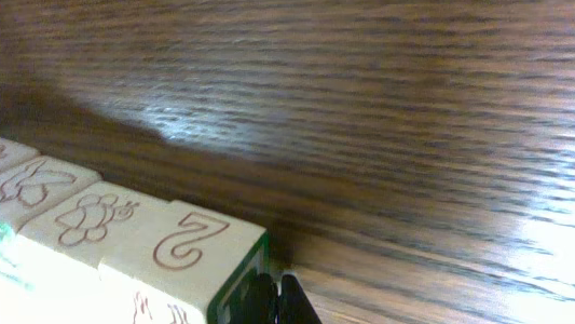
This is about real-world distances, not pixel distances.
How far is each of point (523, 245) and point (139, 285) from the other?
0.080m

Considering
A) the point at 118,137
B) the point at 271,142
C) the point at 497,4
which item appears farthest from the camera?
the point at 118,137

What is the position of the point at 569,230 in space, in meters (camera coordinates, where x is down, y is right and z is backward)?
(0.013, 0.051, -0.065)

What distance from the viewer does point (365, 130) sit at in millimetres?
72

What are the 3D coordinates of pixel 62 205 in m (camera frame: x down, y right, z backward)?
(0.013, -0.066, -0.099)

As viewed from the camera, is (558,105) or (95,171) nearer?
(558,105)

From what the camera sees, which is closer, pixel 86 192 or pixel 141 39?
pixel 141 39

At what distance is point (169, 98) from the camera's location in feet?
0.291

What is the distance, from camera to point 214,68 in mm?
79

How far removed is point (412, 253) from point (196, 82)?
64 mm

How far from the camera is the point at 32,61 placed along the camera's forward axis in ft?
0.340

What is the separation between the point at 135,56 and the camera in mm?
87

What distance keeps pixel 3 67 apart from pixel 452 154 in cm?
13.6

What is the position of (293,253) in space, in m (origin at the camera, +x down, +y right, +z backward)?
(0.025, 0.002, -0.094)

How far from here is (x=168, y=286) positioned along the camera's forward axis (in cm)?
7.5

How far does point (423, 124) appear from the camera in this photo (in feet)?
0.222

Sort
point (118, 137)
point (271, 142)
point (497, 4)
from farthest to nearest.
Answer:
1. point (118, 137)
2. point (271, 142)
3. point (497, 4)

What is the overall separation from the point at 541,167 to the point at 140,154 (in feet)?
0.317

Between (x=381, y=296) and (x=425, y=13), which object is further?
(x=381, y=296)

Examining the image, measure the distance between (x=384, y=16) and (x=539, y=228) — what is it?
49 millimetres

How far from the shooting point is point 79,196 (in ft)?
0.337

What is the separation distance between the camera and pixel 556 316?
0.241 ft

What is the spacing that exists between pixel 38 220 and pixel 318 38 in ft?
0.291
